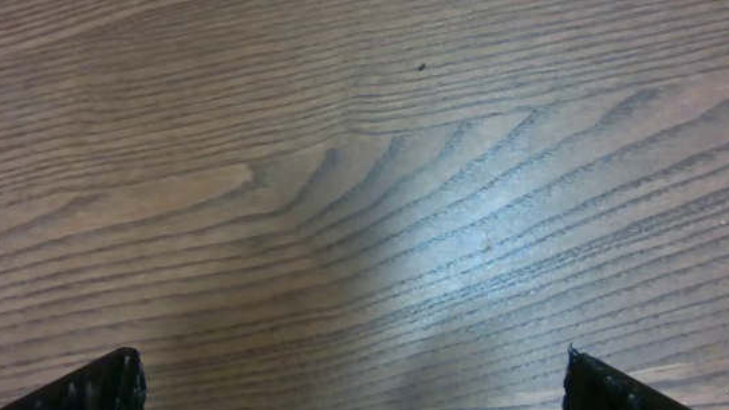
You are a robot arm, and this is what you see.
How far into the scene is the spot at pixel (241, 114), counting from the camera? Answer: From where the picture was taken, the spot at pixel (241, 114) is about 20.7 cm away.
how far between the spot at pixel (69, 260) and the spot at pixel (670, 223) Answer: Straight-line distance, the spot at pixel (69, 260) to the spot at pixel (670, 223): 27.1 cm.
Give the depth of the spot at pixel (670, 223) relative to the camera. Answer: The depth of the spot at pixel (670, 223) is 18.8 cm.
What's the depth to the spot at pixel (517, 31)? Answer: The spot at pixel (517, 31) is at a depth of 20.7 cm.
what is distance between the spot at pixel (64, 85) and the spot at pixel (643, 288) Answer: Measured point to point, the spot at pixel (64, 85) and the spot at pixel (643, 288) are 28.5 cm apart.
